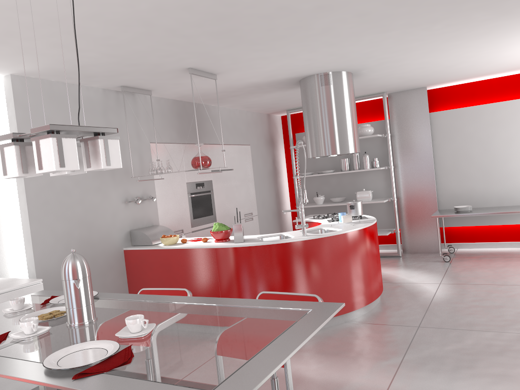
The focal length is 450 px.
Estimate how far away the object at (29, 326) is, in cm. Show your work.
Opposite edges: (19, 324), (38, 324)
Actual span: about 6.8 cm
Apparent span = 38 - 19 = 19 px
Distance = focal length * actual span / apparent span = 450 * 6.8 / 19 = 161.1 cm
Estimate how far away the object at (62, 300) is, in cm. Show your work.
Opposite edges: (49, 301), (96, 295)
Actual span: about 22.5 cm
Apparent span = sqrt((96 - 49)^2 + (301 - 295)^2) = 47 px
Distance = focal length * actual span / apparent span = 450 * 22.5 / 47 = 215.4 cm
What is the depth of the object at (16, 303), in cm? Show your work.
Opposite edges: (9, 300), (25, 300)
Actual span: about 7.2 cm
Apparent span = 25 - 9 = 16 px
Distance = focal length * actual span / apparent span = 450 * 7.2 / 16 = 202.5 cm
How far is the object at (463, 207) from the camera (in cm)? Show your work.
Opposite edges: (453, 207), (472, 206)
Actual span: about 26.5 cm
Apparent span = sqrt((472 - 453)^2 + (207 - 206)^2) = 19 px
Distance = focal length * actual span / apparent span = 450 * 26.5 / 19 = 627.6 cm
